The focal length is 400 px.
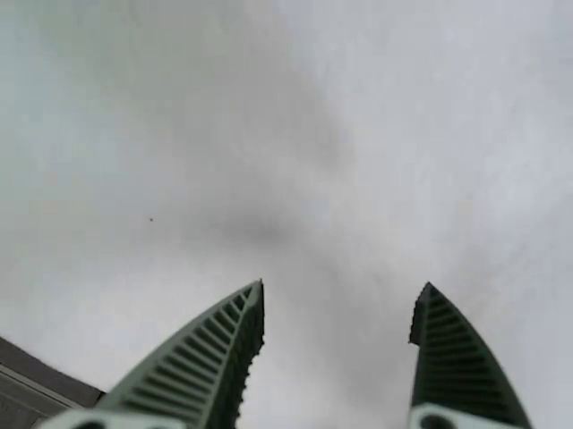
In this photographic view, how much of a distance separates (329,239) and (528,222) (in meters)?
0.083

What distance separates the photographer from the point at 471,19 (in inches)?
5.68

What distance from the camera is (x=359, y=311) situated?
7.32 inches

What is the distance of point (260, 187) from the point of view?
0.548 ft

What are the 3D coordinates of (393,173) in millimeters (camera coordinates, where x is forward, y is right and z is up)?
(164, 43, 17)

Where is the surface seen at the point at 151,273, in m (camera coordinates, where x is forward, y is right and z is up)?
(0.184, -0.061, -0.026)

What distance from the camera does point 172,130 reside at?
0.160m

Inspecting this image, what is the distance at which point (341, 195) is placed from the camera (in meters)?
0.167

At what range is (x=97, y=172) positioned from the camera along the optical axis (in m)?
0.167

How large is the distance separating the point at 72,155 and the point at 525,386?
233mm

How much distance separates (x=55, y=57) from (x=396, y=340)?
0.186m

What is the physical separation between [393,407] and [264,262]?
103 mm

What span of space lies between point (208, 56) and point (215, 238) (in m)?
0.074

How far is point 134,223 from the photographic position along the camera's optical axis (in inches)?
6.91

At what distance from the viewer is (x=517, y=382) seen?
0.646 ft

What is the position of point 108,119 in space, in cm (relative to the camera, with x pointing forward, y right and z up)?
(16.0, -7.0, 3.8)

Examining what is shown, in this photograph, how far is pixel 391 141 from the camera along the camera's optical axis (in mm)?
160

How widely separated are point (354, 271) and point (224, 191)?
0.218ft
